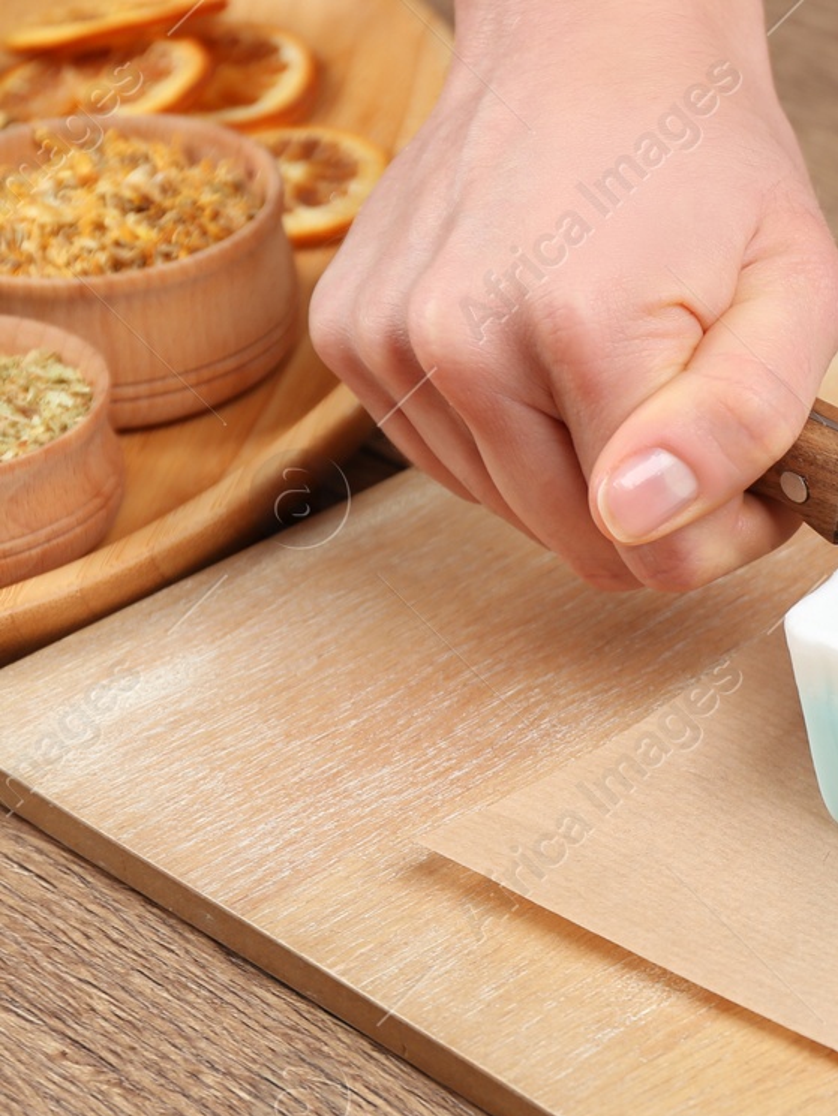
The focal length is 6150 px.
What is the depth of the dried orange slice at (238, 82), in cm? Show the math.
Endpoints: (185, 99), (306, 98)
True size ≈ 2.7 cm
Size in pixels = √((306 - 185)² + (99 - 98)²) = 121 px
Distance from the camera = focal length × true size / size in pixels = 6150 × 2.7 / 121 = 137.2 cm
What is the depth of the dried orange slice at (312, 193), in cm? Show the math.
Endpoints: (270, 153), (386, 153)
True size ≈ 2.5 cm
Size in pixels = 386 - 270 = 116 px
Distance from the camera = focal length × true size / size in pixels = 6150 × 2.5 / 116 = 132.5 cm
